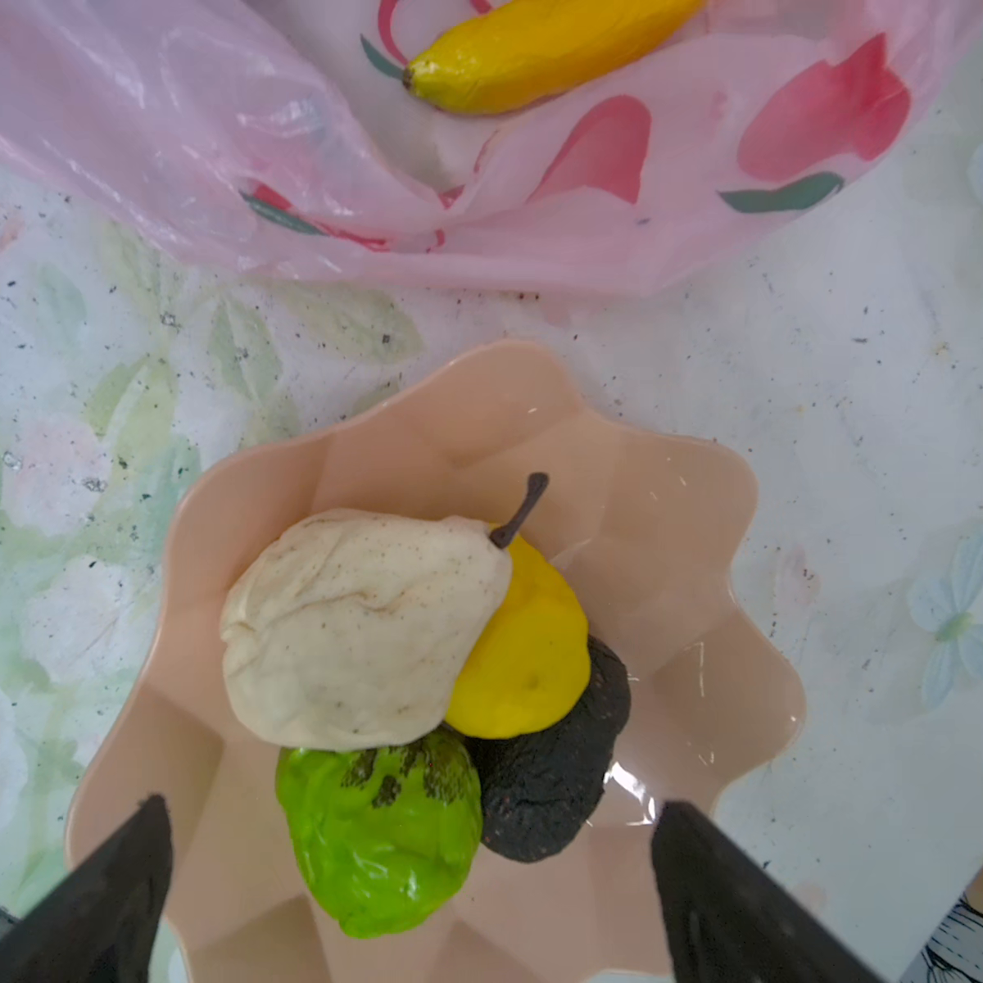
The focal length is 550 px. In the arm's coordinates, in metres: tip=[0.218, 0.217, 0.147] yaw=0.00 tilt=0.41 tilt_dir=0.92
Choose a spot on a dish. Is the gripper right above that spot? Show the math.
Dish: pixel (640, 520)
Going straight down, the gripper lands at: (359, 704)
Gap right in the image ≈ 0.121 m
Gap up in the image ≈ 0.032 m
Image right, in the arm's axes = (cos(yaw), sin(yaw)) = (cos(0.00), sin(0.00)) = (1.000, 0.000)
Image up, in the arm's axes = (-sin(yaw), cos(yaw)) = (0.000, 1.000)
Move = gap right · image right + gap up · image up = 0.121 · (1.000, 0.000) + 0.032 · (0.000, 1.000) = (0.121, 0.032) m
New position = tip + move = (0.218, 0.217) + (0.121, 0.032) = (0.339, 0.249) m
Distance to move = √(0.121² + 0.032²) = 0.125 m
Lined up (within 0.02 m)? 0.125 ≥ 0.02, so no
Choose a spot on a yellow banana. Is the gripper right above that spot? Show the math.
Yellow banana: pixel (514, 56)
Going straight down, the gripper lands at: (359, 704)
Gap right in the image ≈ 0.070 m
Gap up in the image ≈ 0.188 m
Image right, in the arm's axes = (cos(yaw), sin(yaw)) = (cos(0.00), sin(0.00)) = (1.000, 0.000)
Image up, in the arm's axes = (-sin(yaw), cos(yaw)) = (0.000, 1.000)
Move = gap right · image right + gap up · image up = 0.070 · (1.000, 0.000) + 0.188 · (0.000, 1.000) = (0.070, 0.188) m
New position = tip + move = (0.218, 0.217) + (0.070, 0.188) = (0.288, 0.405) m
Distance to move = √(0.070² + 0.188²) = 0.201 m
Lined up (within 0.02 m)? 0.201 ≥ 0.02, so no
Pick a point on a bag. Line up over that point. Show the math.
Bag: pixel (236, 124)
Going straight down, the gripper lands at: (359, 704)
Gap right in the image ≈ -0.025 m
Gap up in the image ≈ 0.131 m
Image right, in the arm's axes = (cos(yaw), sin(yaw)) = (cos(0.00), sin(0.00)) = (1.000, 0.000)
Image up, in the arm's axes = (-sin(yaw), cos(yaw)) = (0.000, 1.000)
Move = gap right · image right + gap up · image up = -0.025 · (1.000, 0.000) + 0.131 · (0.000, 1.000) = (-0.025, 0.131) m
New position = tip + move = (0.218, 0.217) + (-0.025, 0.131) = (0.193, 0.348) m
Distance to move = √((-0.025)² + 0.131²) = 0.133 m
Lined up to begin with (within 0.02 m)? 0.133 ≥ 0.02, so no
